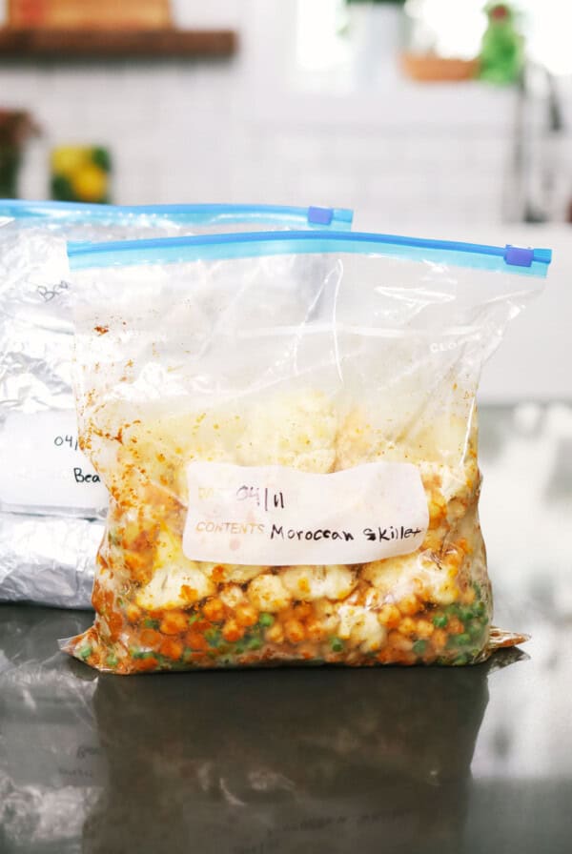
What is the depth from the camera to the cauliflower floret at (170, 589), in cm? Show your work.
Edges: (137, 605), (204, 571)
Actual size across the line of sight ≈ 4.1 cm
Apparent size = √((204 − 137)² + (605 − 571)²) = 75 px
Focal length ≈ 960 px
Distance from the camera = focal length × actual size / apparent size = 960 × 4.1 / 75 = 52.5 cm
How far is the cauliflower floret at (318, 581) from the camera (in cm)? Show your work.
Edges: (283, 584), (357, 582)
Actual size across the line of sight ≈ 4.1 cm
Apparent size = √((357 − 283)² + (584 − 582)²) = 74 px
Distance from the camera = focal length × actual size / apparent size = 960 × 4.1 / 74 = 53.2 cm
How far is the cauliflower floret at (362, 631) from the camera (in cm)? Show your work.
Edges: (338, 629), (385, 629)
Actual size across the line of sight ≈ 2.6 cm
Apparent size = 385 − 338 = 47 px
Distance from the camera = focal length × actual size / apparent size = 960 × 2.6 / 47 = 53.1 cm
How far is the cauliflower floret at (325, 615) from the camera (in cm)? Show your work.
Edges: (325, 600), (325, 635)
Actual size across the line of sight ≈ 1.9 cm
Apparent size = 635 − 600 = 35 px
Distance from the camera = focal length × actual size / apparent size = 960 × 1.9 / 35 = 52.1 cm
